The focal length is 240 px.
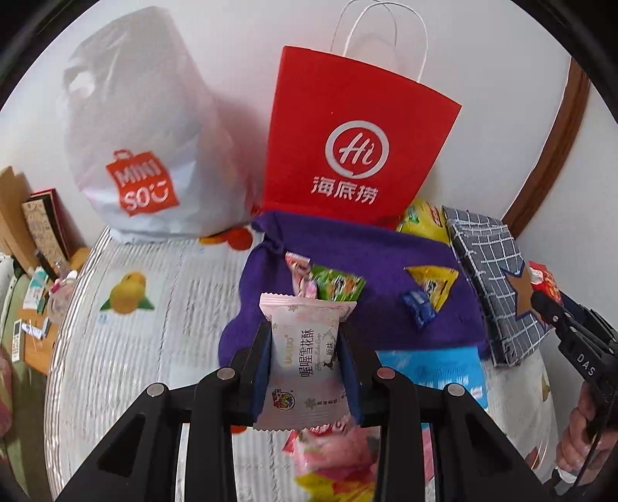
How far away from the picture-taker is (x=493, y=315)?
29.2cm

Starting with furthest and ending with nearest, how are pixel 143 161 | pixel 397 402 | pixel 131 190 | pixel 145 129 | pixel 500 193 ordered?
pixel 500 193 > pixel 131 190 > pixel 143 161 > pixel 145 129 > pixel 397 402

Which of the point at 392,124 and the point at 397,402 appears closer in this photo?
the point at 397,402

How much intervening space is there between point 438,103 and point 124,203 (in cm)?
41.7

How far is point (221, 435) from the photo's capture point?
4.8cm

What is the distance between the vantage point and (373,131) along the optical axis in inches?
9.82

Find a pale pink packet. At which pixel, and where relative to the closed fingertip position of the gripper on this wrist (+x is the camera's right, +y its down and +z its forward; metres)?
(303,363), offset (-0.001, 0.010, -0.024)

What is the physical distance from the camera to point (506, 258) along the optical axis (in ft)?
1.323

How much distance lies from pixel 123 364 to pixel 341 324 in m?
0.250

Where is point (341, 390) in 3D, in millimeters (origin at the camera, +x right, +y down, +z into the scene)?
(18, 61, 106)

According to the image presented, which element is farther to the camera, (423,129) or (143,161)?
(423,129)

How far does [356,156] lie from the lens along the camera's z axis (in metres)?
0.279

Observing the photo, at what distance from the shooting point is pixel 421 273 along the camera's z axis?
0.336 metres

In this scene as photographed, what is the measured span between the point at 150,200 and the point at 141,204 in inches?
0.61

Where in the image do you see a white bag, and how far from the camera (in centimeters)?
(142,147), 18.2 centimeters

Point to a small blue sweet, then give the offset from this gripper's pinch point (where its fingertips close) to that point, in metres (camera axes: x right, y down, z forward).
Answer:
[419,305], offset (0.162, 0.018, 0.175)

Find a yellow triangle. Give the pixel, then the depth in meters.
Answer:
[433,280], 0.317 meters

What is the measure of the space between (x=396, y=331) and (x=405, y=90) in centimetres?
30.4

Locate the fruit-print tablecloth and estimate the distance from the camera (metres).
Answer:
(127,348), 0.207 metres

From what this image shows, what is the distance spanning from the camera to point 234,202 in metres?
0.318

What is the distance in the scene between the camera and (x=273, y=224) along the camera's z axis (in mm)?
327

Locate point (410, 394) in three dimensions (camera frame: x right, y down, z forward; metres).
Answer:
(0.033, 0.039, 0.061)
